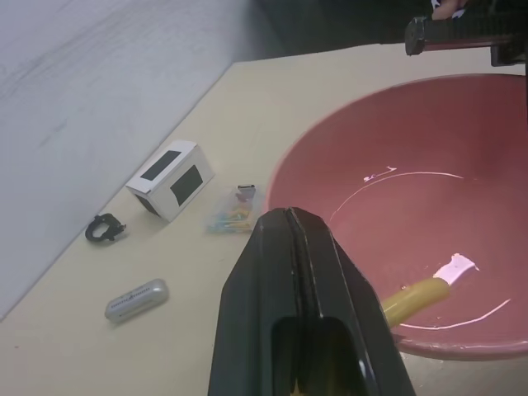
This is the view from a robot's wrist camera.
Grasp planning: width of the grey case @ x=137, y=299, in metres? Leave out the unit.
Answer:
0.028
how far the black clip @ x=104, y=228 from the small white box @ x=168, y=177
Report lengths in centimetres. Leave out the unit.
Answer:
16.3
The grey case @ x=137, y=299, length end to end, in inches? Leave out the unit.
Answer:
3.2
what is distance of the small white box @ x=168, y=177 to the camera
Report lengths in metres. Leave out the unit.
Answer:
0.471
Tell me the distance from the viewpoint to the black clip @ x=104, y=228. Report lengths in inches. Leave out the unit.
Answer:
21.1
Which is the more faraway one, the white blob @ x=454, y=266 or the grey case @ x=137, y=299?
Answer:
grey case
